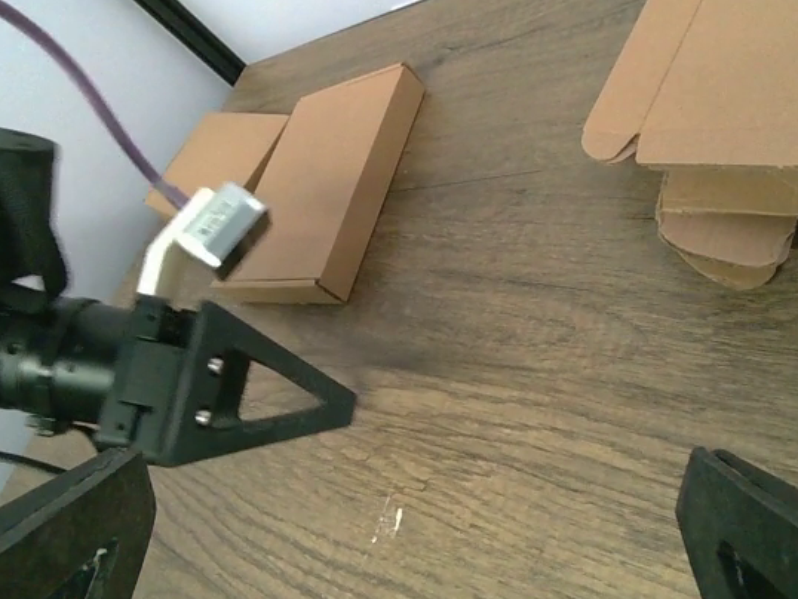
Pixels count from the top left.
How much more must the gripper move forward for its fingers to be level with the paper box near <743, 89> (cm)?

That'd be 20.8 cm.

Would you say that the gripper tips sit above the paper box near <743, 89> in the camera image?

No.

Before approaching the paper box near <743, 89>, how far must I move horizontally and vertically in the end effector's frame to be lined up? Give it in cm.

The gripper should go 15.2 cm right and 3.7 cm up.

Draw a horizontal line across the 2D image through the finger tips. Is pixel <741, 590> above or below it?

Pixel <741, 590> appears below the finger tips in the 2D image.

